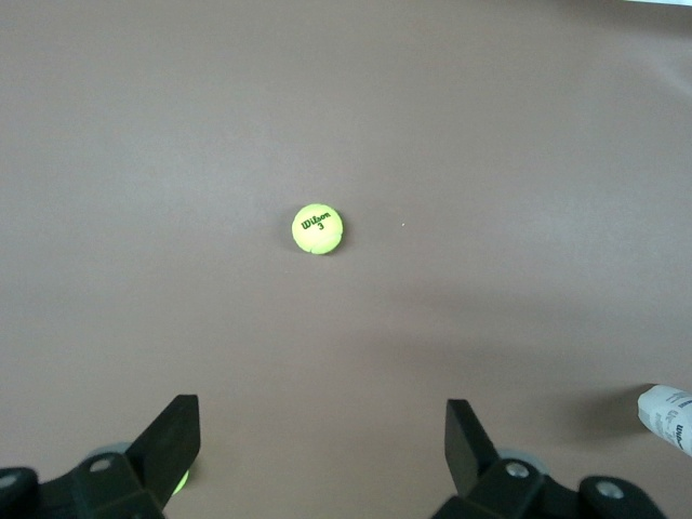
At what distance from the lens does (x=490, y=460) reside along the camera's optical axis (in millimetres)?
115

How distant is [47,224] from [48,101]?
17.8 cm

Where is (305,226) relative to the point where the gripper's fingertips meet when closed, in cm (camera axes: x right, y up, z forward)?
(-4.7, 11.2, 38.8)

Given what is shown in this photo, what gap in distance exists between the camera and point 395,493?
0.64 meters

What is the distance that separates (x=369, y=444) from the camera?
63.4 centimetres

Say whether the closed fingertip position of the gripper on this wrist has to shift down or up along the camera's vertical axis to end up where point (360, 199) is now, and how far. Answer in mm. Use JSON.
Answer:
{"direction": "up", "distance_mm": 156}

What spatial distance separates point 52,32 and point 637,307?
0.94 m

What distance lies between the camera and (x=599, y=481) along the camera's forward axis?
0.340 ft

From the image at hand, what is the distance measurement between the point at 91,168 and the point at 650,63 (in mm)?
822

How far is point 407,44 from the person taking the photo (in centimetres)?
59.5

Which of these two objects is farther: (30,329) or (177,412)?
(30,329)

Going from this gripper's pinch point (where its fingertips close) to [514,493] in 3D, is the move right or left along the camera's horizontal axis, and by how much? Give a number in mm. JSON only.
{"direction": "right", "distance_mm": 50}

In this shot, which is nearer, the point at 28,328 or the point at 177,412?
the point at 177,412

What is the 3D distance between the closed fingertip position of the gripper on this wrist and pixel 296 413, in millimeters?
500

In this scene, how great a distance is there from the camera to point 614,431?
633mm

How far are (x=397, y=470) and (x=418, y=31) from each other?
64.9 centimetres

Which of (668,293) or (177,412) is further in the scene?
(668,293)

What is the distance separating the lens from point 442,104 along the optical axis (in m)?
0.60

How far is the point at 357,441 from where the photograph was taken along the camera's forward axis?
0.63 m

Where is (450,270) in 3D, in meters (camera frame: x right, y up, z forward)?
(0.148, -0.010, 0.617)

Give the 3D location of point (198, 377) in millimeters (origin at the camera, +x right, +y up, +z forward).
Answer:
(-227, -171, 628)

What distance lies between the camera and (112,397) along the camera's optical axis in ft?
2.07

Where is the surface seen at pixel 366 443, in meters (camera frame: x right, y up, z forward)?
(0.025, -0.273, 0.634)

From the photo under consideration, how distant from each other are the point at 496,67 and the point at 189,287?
549mm

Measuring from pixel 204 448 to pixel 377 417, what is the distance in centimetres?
26.8
